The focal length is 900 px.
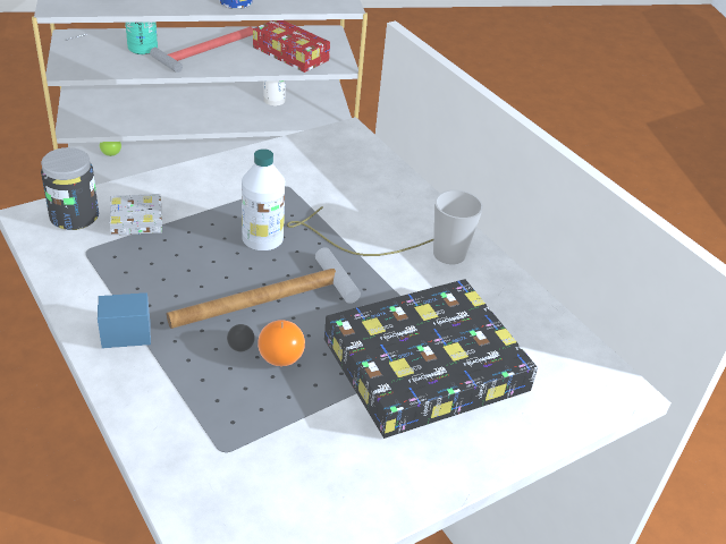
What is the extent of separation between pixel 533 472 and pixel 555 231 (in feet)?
1.51

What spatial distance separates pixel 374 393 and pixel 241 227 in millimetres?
458

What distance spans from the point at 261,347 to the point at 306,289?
16.8cm

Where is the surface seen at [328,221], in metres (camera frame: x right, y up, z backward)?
(-0.060, 0.087, -1.541)

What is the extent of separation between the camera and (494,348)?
4.158 feet

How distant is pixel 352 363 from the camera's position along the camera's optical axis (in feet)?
4.05

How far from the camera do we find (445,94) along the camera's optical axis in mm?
1632

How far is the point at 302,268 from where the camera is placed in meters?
1.44

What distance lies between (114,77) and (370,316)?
1.32m

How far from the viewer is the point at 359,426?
1205 mm

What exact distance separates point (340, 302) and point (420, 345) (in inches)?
7.10

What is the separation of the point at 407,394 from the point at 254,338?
246 millimetres

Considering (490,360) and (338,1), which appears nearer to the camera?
(490,360)

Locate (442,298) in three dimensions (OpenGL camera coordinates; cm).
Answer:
(11.9, -4.0, -133.8)

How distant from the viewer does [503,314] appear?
1399 mm

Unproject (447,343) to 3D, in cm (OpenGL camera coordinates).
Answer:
(11.9, -10.2, -126.6)

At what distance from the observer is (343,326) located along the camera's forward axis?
1.27 m

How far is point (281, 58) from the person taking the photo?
241.8 cm

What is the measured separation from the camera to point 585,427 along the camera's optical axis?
123.8cm

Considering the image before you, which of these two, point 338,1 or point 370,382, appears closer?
point 370,382
